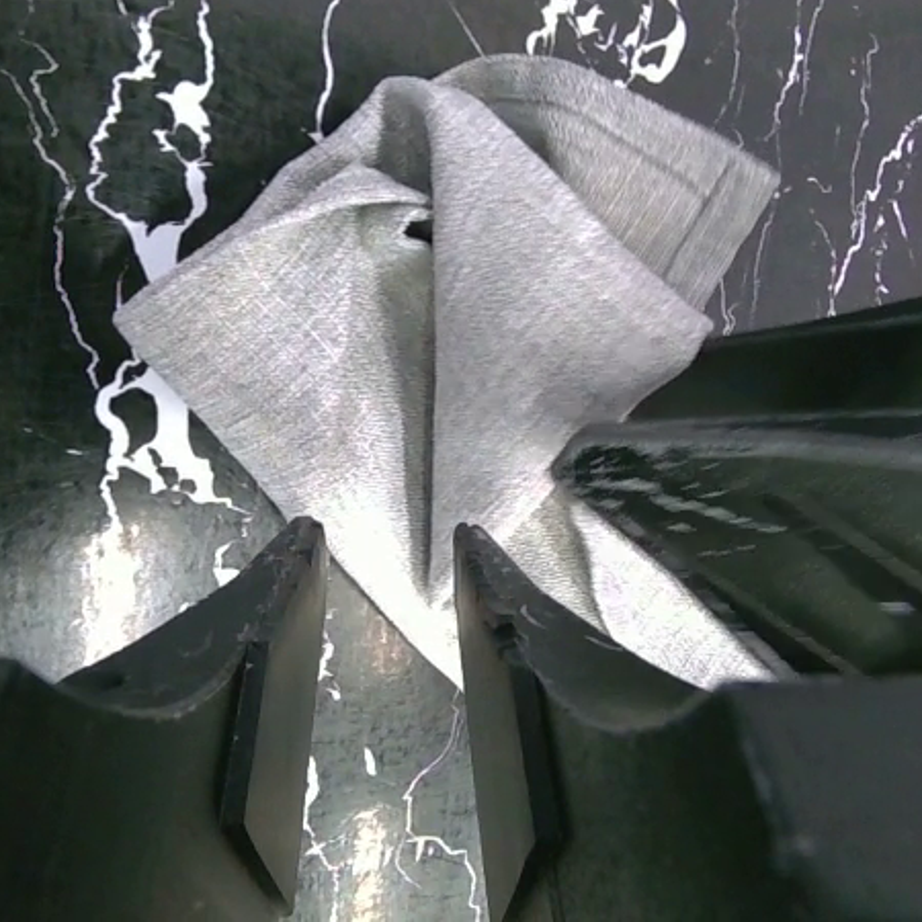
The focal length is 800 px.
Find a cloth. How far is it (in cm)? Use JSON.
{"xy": [398, 380], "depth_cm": 17.6}
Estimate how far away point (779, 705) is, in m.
0.034
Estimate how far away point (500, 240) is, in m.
0.160
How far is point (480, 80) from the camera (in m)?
0.178
